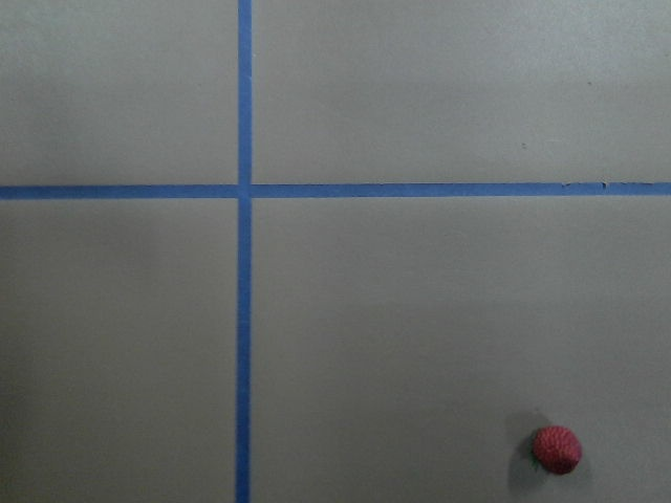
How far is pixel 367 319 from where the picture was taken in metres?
0.348

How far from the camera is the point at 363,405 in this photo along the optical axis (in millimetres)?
343

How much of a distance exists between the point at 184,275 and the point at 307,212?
0.098 metres

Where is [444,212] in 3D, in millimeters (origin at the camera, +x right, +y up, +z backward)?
(79, 31, -356)

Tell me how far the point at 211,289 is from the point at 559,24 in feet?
1.070

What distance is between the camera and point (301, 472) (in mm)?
338

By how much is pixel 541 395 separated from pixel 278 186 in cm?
24.1

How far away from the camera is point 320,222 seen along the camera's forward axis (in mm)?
351

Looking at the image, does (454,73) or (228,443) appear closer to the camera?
(228,443)

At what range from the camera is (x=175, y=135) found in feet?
1.149

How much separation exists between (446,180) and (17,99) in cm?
31.4

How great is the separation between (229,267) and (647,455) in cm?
32.9

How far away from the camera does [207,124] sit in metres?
0.352

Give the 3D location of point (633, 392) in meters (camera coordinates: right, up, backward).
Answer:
(0.216, -0.100, -0.352)

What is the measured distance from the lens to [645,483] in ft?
1.137

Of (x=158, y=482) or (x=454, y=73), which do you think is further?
(x=454, y=73)

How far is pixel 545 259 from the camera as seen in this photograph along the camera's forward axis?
1.170ft

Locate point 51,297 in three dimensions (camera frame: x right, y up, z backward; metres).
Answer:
(-0.198, -0.030, -0.339)

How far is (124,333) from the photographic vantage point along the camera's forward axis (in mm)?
340

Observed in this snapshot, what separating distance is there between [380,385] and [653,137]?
277 millimetres
